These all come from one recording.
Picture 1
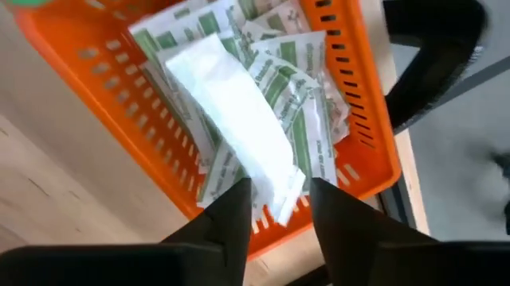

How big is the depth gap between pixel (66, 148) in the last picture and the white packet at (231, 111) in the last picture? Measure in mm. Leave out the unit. 47
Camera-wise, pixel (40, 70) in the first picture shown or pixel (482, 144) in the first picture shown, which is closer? pixel (40, 70) in the first picture shown
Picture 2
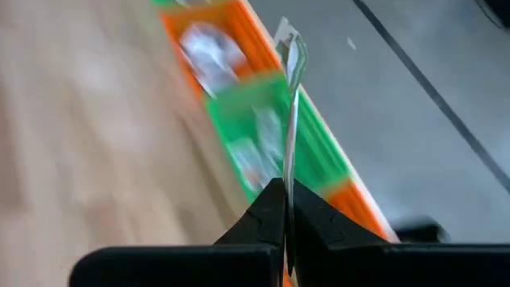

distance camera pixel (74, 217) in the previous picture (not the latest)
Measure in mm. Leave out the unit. 179
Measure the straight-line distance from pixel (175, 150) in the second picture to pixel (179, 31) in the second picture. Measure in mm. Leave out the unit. 173
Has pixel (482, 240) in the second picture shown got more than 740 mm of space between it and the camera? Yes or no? Yes
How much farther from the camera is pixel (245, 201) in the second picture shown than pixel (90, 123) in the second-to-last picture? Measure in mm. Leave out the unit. 159
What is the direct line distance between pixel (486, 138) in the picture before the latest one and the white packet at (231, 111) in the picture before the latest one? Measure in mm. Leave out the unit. 1840
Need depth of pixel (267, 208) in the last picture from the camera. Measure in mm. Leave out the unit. 76
